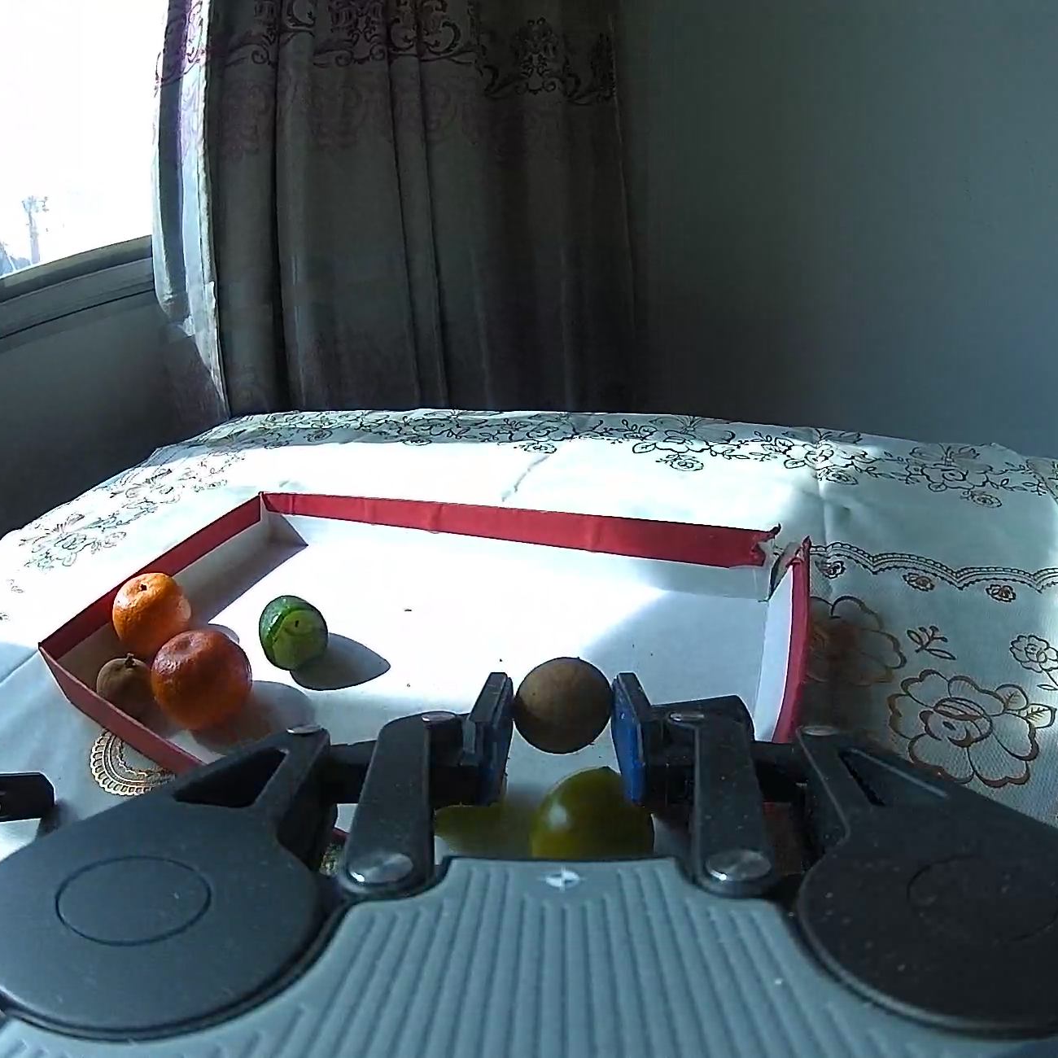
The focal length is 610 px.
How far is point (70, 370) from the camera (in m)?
0.665
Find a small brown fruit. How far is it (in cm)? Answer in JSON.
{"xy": [123, 681], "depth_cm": 20.6}
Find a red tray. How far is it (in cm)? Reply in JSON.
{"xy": [518, 522], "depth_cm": 30.9}
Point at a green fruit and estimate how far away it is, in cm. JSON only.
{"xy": [291, 631], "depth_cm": 24.0}
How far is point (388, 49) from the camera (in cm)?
68.2
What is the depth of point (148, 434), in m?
0.773
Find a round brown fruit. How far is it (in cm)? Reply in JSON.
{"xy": [563, 703], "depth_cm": 12.2}
